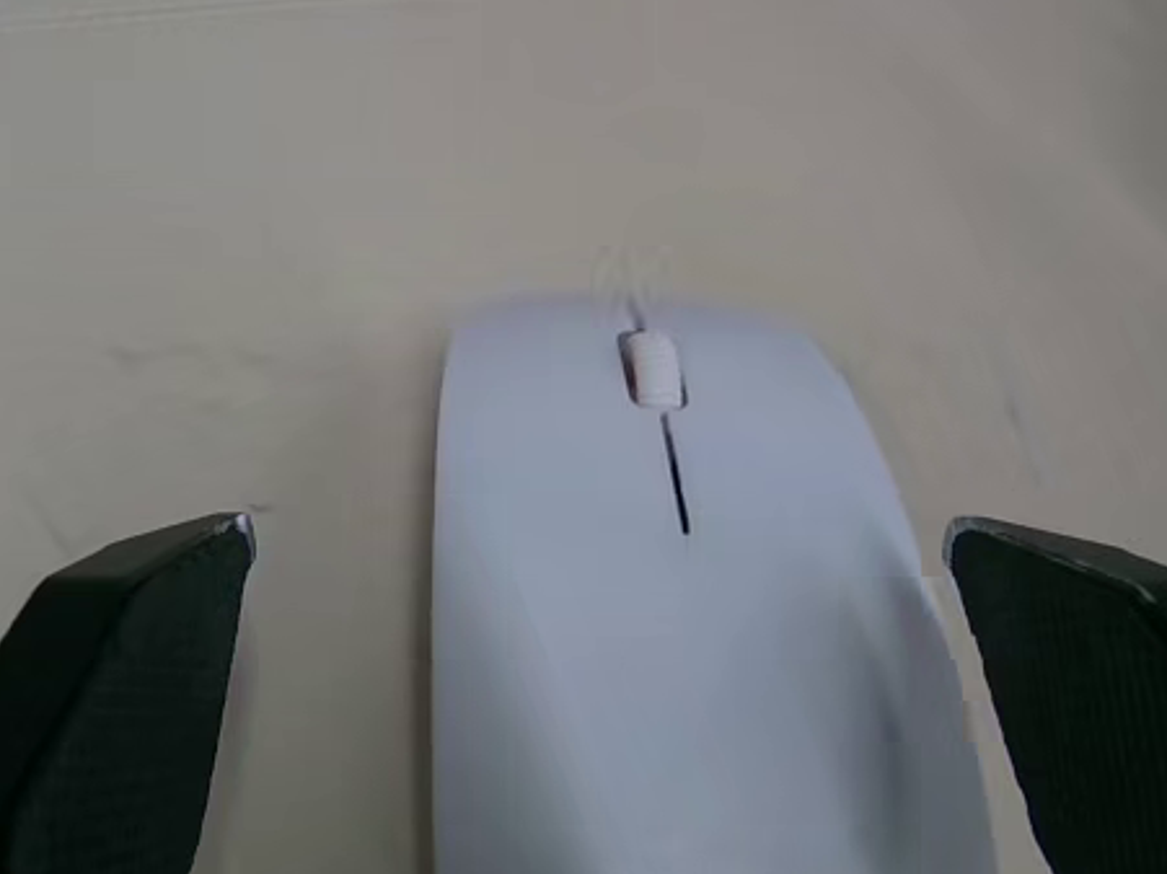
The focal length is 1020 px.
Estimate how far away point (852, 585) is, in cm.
10.8
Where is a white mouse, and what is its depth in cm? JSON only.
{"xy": [718, 864], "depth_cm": 8.7}
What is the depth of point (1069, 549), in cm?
8.6
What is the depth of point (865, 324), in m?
0.172
